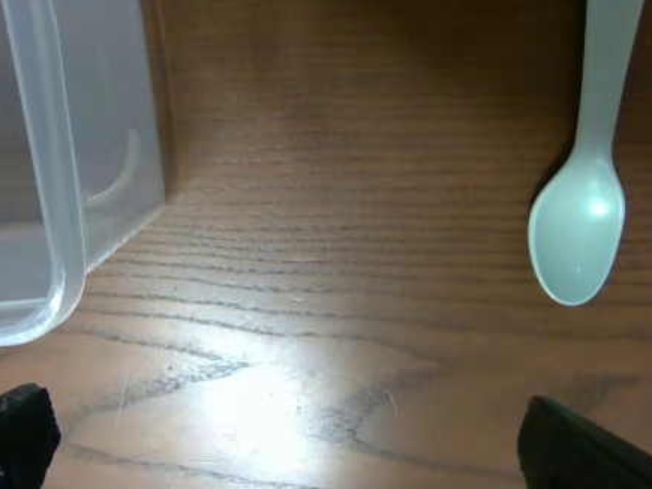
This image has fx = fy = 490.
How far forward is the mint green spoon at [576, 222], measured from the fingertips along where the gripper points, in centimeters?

about 9.7 cm

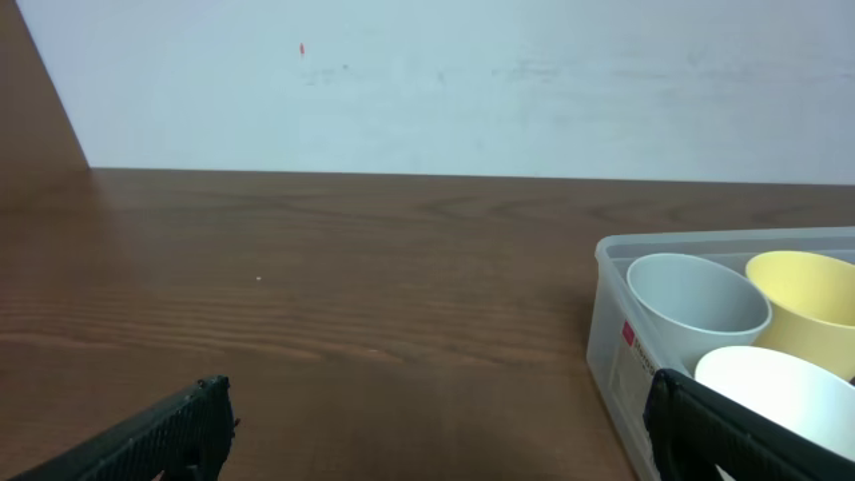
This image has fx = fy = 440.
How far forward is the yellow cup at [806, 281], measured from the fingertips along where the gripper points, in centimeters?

about 17.0 cm

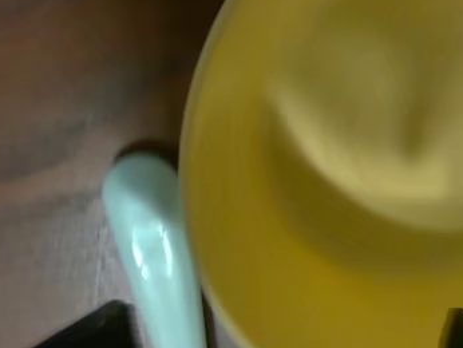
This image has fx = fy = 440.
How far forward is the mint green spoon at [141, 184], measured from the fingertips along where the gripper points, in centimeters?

about 3.6 cm

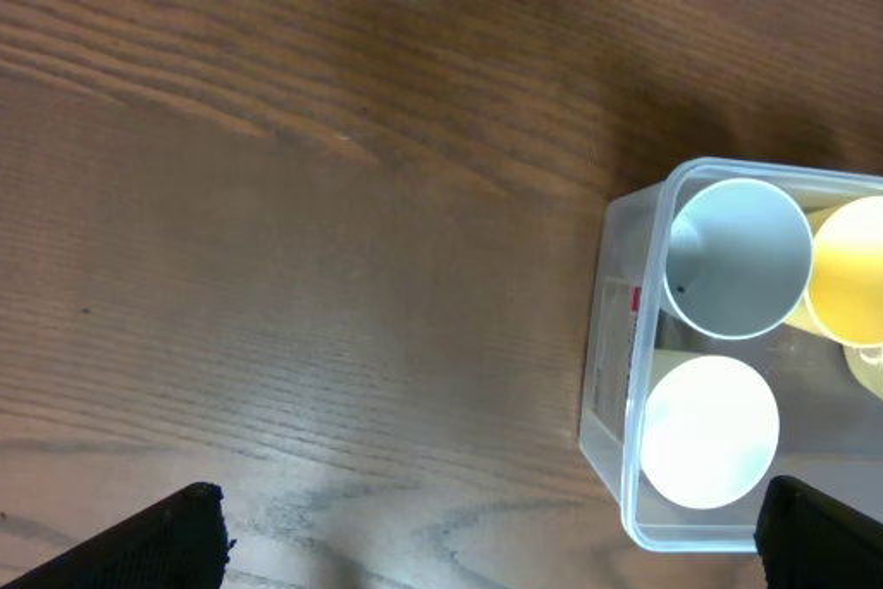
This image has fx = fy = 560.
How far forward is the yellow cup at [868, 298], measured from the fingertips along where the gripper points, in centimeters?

about 20.5 cm

